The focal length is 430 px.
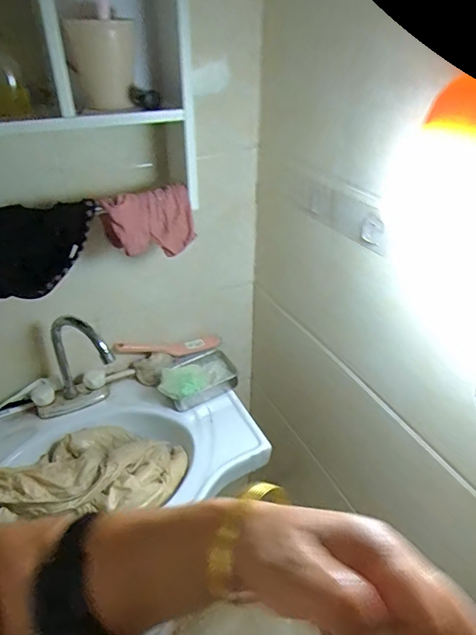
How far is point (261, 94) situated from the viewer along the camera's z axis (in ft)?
2.49

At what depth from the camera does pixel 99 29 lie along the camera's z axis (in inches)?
21.93

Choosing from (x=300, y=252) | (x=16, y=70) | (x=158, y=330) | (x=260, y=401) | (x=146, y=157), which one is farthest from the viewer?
(x=260, y=401)

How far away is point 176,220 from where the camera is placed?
71.5cm

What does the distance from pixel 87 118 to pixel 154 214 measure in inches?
6.46

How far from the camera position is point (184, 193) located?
0.69 meters

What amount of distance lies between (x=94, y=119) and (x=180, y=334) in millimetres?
538

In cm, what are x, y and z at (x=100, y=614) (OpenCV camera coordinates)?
(-7.8, 16.9, 24.6)

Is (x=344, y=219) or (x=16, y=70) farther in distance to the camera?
(x=344, y=219)

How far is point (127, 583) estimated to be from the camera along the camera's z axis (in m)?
0.25

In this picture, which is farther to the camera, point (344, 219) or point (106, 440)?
point (106, 440)

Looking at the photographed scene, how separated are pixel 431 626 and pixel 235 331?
919mm

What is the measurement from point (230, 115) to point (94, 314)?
457 mm

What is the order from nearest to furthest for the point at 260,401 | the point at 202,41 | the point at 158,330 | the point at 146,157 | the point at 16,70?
the point at 16,70 < the point at 202,41 < the point at 146,157 < the point at 158,330 < the point at 260,401

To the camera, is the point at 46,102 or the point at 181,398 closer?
the point at 46,102

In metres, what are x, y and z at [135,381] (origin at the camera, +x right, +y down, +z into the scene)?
(-0.218, 0.136, 0.920)

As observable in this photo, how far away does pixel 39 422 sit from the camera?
82.3cm

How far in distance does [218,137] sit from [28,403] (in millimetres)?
626

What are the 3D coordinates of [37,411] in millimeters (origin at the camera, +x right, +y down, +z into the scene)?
(-386, 181, 832)

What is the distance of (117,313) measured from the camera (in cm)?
89.5

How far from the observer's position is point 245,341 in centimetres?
109.3

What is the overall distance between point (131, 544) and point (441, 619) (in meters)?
0.17

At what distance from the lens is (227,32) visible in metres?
0.66
